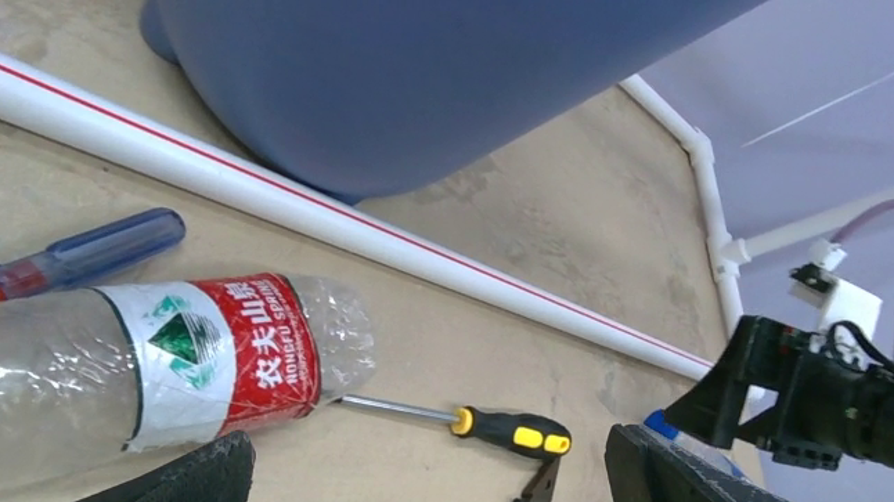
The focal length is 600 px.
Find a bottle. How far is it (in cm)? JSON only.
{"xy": [40, 383], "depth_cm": 18.8}
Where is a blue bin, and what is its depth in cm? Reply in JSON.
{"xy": [370, 90], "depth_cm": 25.9}
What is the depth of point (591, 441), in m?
0.502
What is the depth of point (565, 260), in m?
0.553
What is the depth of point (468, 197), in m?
0.473
